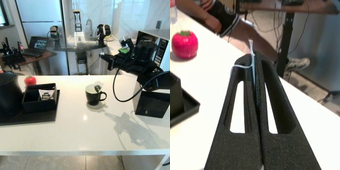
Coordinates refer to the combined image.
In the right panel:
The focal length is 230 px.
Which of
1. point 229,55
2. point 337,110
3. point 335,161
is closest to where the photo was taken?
point 335,161

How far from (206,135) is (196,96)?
114 mm

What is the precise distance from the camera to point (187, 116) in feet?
1.494

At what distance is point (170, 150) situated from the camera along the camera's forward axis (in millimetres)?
400

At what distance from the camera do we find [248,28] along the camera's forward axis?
143.7cm

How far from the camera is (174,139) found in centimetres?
41.9

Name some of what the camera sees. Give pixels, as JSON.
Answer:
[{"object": "white string", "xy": [252, 64]}]

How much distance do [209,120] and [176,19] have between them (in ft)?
1.664

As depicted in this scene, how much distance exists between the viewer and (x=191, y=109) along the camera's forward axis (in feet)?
1.492

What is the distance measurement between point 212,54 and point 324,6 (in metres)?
0.812

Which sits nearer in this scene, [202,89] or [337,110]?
[202,89]

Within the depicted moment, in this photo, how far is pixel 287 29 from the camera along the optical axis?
1441 millimetres

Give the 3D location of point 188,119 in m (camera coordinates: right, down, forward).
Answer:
(-0.134, 0.070, 0.459)

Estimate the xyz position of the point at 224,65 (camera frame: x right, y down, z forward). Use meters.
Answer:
(-0.084, -0.053, 0.620)

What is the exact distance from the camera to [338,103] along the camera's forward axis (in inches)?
58.57

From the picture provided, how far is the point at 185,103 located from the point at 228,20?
0.977 metres

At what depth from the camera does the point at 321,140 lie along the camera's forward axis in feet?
1.475
